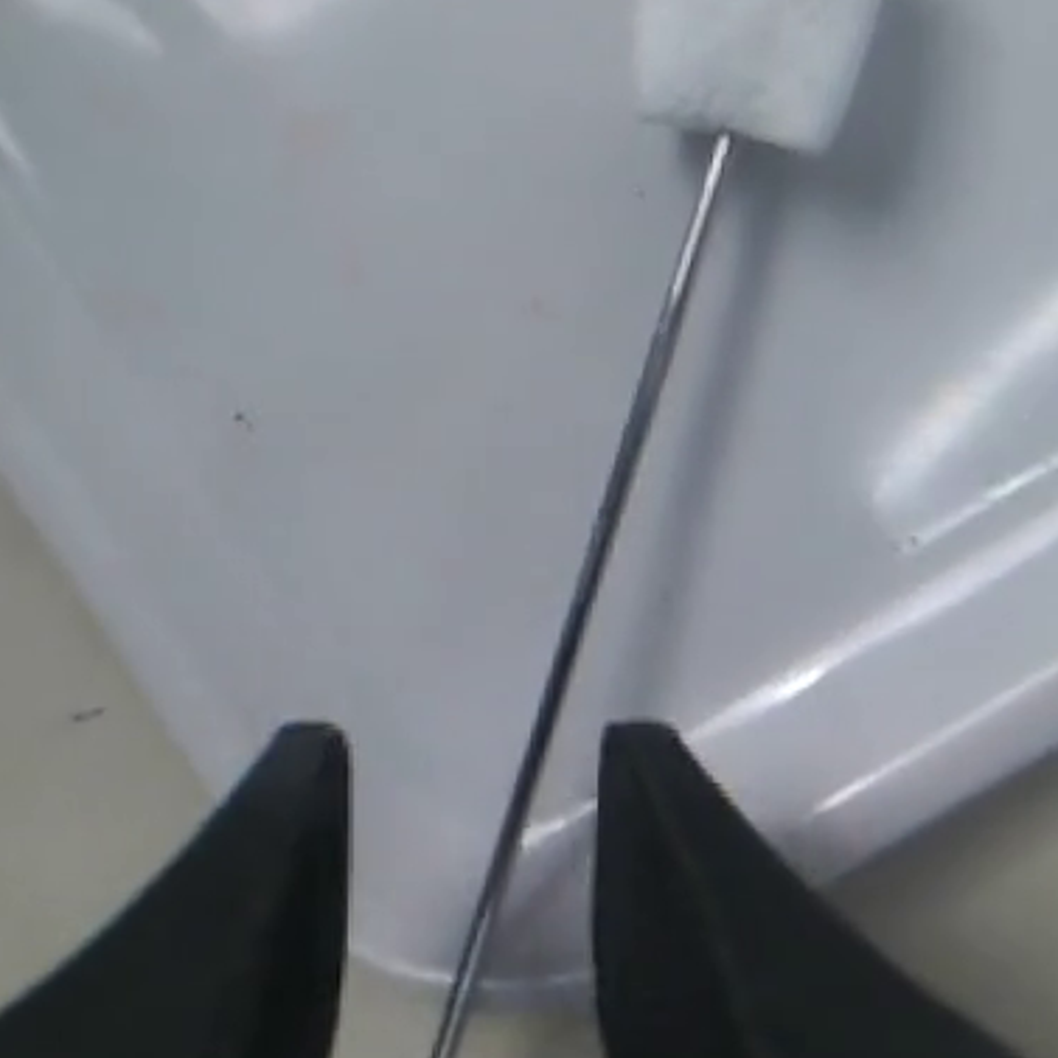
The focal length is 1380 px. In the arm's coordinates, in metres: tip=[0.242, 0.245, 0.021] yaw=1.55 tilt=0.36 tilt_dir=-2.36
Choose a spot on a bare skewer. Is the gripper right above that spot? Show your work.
Bare skewer: at (613, 486)
Going straight down, the gripper lands at: (544, 722)
Gap right in the picture ≈ 0.006 m
Gap up in the picture ≈ 0.026 m
Picture right, in the arm's axes = (cos(yaw), sin(yaw)) = (cos(1.55), sin(1.55)) = (0.021, 1.000)
Picture up, in the arm's axes = (-sin(yaw), cos(yaw)) = (-1.000, 0.021)
Move = gap right × picture right + gap up × picture up = 0.006 × (0.021, 1.000) + 0.026 × (-1.000, 0.021) = (-0.026, 0.007) m
Target = tip + move = (0.242, 0.245) + (-0.026, 0.007) = (0.216, 0.252) m
Distance to move = √((-0.026)² + 0.007²) = 0.027 m
Lined up (within 0.02 m)? 0.027 ≥ 0.02, so no
